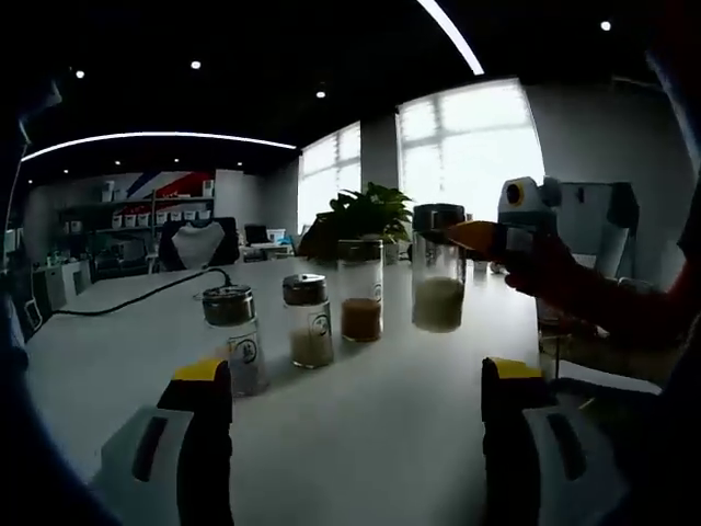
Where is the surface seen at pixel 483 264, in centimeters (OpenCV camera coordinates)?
(44.6, 0.9, 73.5)

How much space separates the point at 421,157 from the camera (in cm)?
245.2

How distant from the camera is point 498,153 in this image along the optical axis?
5.924 ft

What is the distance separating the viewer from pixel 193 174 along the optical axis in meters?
3.82

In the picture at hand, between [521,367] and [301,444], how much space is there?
13.3 centimetres

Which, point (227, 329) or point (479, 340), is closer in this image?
point (227, 329)

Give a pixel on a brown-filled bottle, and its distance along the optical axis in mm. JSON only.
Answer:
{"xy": [360, 292], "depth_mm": 263}

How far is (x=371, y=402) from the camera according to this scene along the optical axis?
0.16m

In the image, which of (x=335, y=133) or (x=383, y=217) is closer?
(x=383, y=217)

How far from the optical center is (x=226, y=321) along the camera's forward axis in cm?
14.5

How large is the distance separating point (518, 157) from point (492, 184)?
42.0 cm

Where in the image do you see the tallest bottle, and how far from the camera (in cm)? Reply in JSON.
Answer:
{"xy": [438, 287], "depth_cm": 18.9}

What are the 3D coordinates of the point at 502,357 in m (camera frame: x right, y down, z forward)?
(0.155, 0.103, 0.198)

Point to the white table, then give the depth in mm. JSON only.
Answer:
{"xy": [362, 438], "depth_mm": 117}

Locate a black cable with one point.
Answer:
(142, 297)

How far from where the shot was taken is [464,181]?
6.981 feet

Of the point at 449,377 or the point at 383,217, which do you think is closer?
the point at 449,377

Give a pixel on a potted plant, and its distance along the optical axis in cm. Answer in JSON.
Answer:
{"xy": [370, 214], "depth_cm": 95.6}

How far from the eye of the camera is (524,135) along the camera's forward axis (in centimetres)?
156.2

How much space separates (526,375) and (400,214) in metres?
0.94

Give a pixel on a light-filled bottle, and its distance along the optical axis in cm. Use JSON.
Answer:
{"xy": [308, 321], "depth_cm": 20.2}

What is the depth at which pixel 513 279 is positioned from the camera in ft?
0.75

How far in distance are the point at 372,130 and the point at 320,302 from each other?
323.1cm
